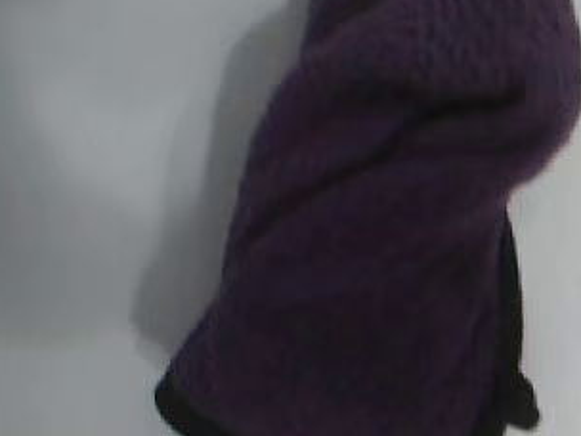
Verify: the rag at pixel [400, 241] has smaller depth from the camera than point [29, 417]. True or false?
true
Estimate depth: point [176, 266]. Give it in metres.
Depth: 0.193 metres.
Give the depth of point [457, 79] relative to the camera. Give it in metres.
It's about 0.143 metres away.
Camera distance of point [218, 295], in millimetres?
Its depth is about 167 millimetres.
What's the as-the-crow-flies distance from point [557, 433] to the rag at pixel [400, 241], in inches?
~2.5 inches
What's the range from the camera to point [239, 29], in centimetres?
Looks like 18.7 centimetres.
